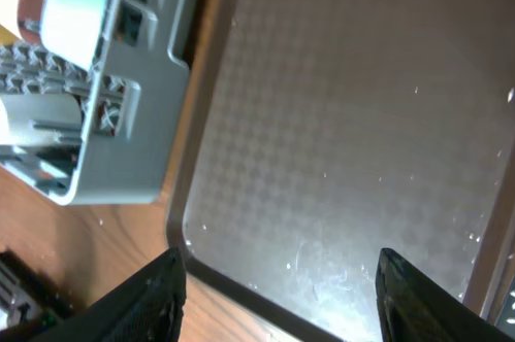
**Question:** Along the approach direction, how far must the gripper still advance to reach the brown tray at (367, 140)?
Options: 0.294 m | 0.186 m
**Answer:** 0.186 m

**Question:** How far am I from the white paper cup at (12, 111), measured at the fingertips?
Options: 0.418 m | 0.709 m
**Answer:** 0.418 m

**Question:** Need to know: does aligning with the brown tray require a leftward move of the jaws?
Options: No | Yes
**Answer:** No

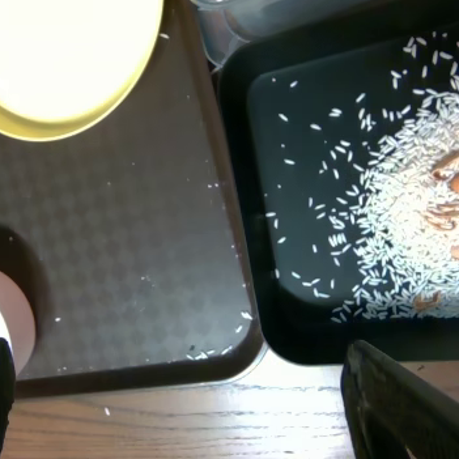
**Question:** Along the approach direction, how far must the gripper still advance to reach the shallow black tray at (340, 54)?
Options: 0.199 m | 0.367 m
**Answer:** 0.199 m

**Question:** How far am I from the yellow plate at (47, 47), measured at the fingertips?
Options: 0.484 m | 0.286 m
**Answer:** 0.286 m

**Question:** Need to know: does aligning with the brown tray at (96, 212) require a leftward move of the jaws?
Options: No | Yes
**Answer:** Yes

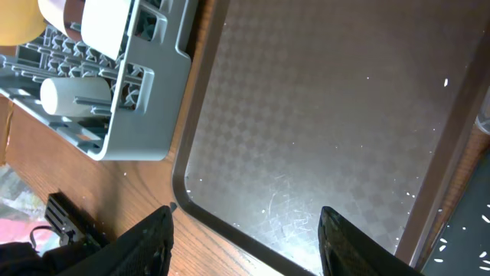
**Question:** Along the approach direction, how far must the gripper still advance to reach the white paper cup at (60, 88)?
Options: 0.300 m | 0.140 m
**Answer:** 0.300 m

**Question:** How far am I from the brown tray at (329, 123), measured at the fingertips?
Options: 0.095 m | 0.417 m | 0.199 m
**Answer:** 0.199 m

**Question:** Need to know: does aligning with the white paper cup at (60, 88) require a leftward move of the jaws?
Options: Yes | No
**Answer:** Yes

